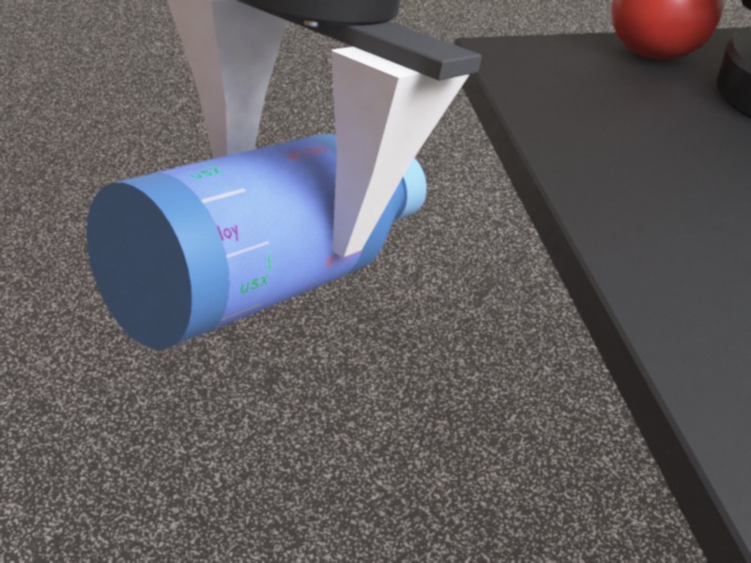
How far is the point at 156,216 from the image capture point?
270 millimetres

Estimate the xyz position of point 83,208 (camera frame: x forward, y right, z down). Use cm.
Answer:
(223.4, -75.0, -18.7)

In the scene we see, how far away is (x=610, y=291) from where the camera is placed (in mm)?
447

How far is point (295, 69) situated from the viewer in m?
2.949

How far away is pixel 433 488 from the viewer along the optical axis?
153.3 cm

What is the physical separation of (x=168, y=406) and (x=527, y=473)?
689mm

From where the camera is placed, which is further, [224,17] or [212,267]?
[224,17]

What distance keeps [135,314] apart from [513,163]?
344mm

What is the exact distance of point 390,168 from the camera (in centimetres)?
29.2

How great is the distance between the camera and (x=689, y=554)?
4.705ft

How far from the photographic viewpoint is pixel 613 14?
0.675 m

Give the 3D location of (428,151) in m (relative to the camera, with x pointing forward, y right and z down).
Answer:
(2.511, 0.153, -0.375)

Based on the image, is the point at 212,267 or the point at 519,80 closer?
the point at 212,267

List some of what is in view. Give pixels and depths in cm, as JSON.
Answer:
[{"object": "bottle", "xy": [226, 237], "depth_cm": 27.8}]

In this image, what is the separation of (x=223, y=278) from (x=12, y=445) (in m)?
1.484

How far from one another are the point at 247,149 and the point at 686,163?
1.077ft

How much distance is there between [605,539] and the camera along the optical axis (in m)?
1.455
